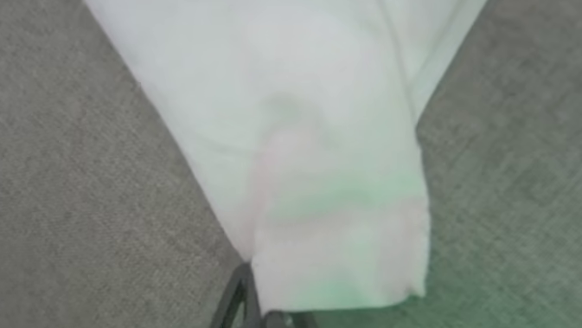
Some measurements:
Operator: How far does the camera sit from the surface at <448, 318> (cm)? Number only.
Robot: 10.1
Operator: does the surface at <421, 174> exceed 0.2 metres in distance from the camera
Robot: nope
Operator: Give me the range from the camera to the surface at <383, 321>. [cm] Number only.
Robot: 10.4
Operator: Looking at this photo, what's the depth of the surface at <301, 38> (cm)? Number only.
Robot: 11.0
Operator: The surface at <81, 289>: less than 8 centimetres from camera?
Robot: nope
